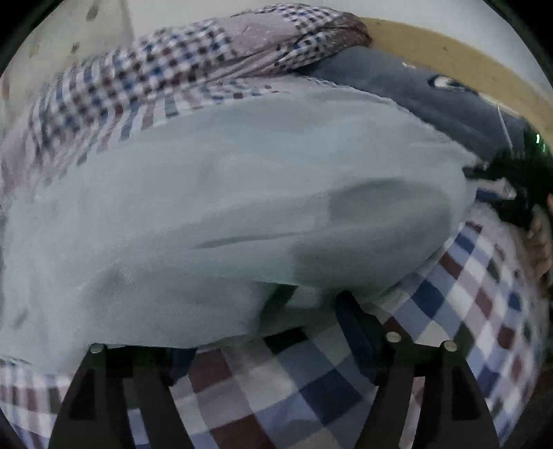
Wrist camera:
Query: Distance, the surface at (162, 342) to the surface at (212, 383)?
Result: 1.7 inches
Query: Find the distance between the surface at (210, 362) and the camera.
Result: 3.8 inches
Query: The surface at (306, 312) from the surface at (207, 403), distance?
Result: 2.8 inches
